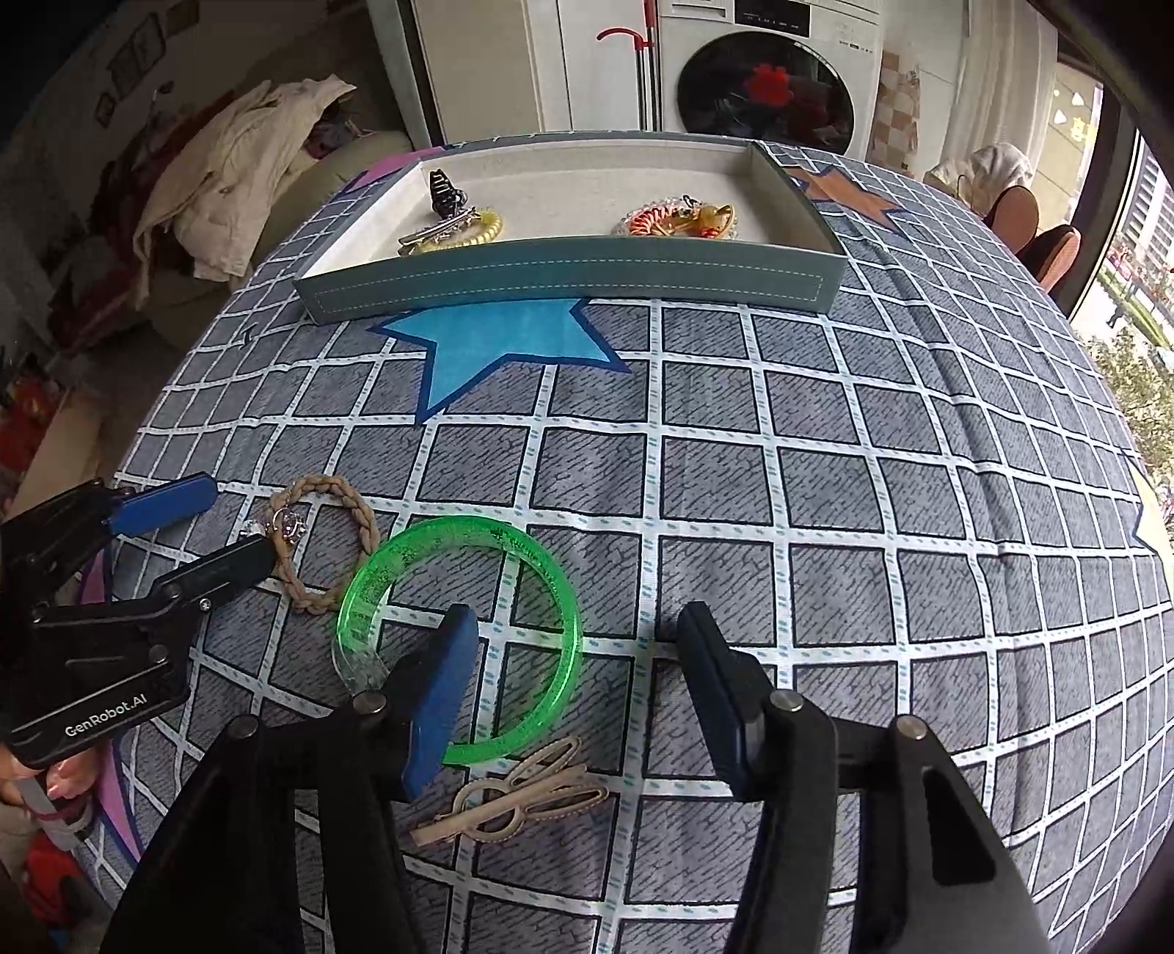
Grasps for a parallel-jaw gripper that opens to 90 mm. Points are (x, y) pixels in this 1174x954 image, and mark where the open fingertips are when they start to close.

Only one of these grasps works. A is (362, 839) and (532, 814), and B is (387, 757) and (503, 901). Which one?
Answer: B

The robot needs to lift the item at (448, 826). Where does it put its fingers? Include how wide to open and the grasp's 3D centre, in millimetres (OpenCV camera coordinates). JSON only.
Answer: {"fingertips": [[419, 789], [470, 866]], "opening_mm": 27, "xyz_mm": [-37, 92, 98]}

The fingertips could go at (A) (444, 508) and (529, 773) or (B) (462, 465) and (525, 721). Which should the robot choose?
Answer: A

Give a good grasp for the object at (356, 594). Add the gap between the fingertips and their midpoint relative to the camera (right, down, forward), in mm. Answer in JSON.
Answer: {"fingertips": [[490, 589], [543, 514]], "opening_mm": 29, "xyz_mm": [-18, 15, 138]}

